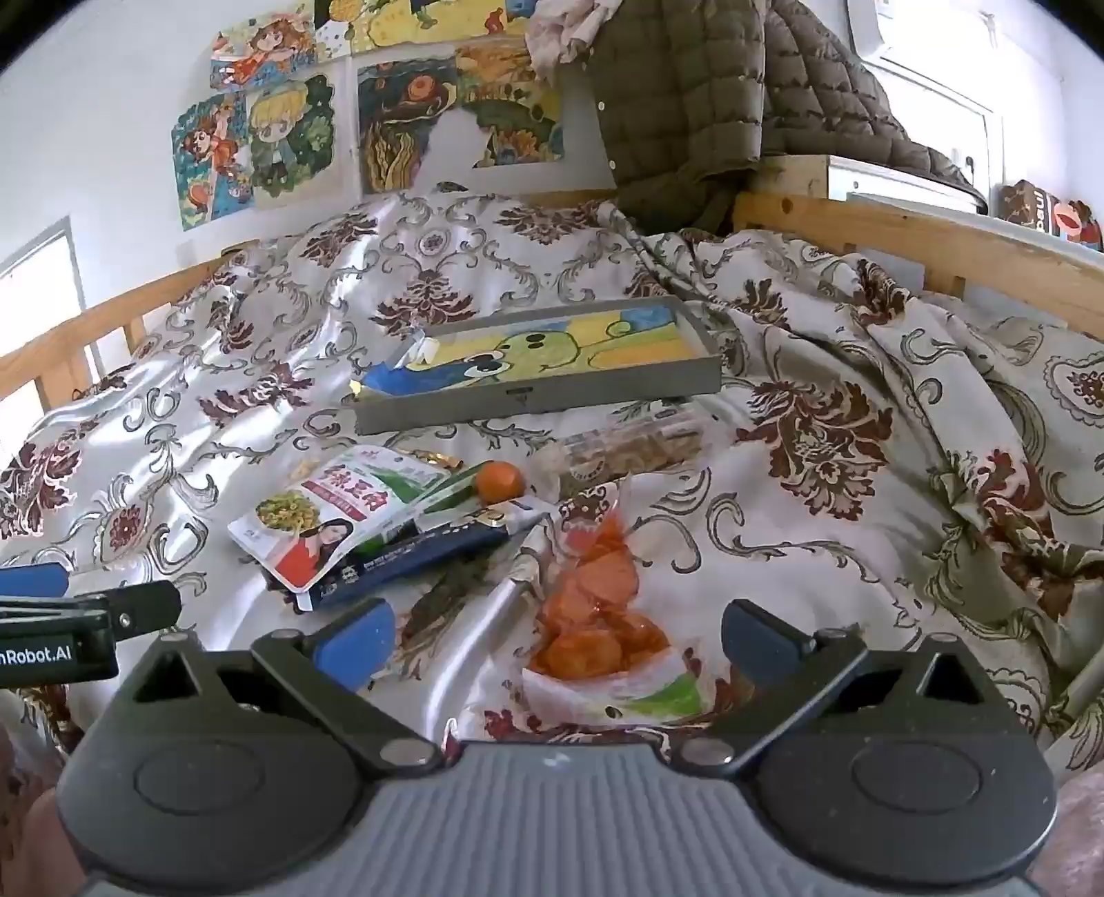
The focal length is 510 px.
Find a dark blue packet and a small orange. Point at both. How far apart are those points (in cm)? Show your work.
Dark blue packet: at (415, 556), depth ≈ 29.5 cm
Small orange: at (499, 481), depth ≈ 36.3 cm
Gap in the image plane ≈ 6.2 cm
Depth gap = 36.3 − 29.5 = 6.8 cm
Total distance = √(gap in the image plane² + depth gap²) = √(6.2² + 6.8²) = 9.2 cm
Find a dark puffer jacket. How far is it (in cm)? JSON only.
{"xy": [684, 90], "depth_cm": 69.4}
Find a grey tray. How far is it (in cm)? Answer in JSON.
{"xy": [539, 404], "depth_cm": 45.0}
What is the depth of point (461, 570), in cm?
29.3
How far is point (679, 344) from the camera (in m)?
0.556
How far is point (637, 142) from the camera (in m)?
0.837
